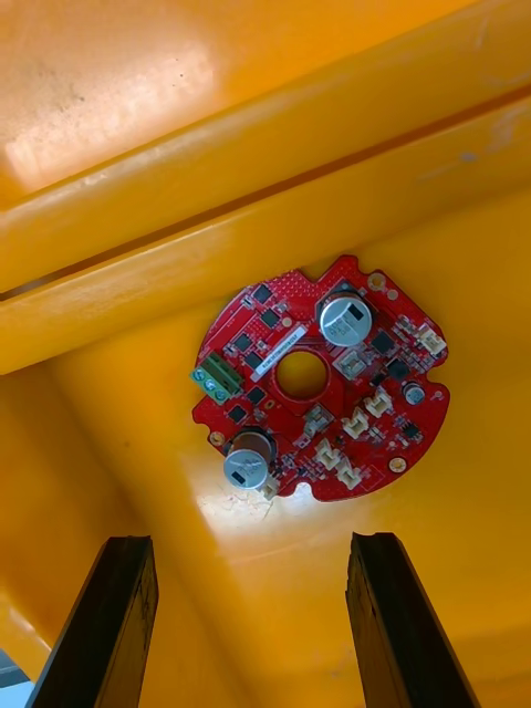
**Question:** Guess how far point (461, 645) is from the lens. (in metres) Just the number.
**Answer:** 0.226

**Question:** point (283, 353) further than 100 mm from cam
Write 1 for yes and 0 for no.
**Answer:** 1

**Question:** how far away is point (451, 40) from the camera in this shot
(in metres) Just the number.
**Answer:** 0.073

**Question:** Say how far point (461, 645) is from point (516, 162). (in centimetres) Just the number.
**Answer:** 25.0

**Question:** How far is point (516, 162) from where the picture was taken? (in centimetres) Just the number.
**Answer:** 7.9

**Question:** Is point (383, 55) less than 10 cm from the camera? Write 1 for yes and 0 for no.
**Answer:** 1

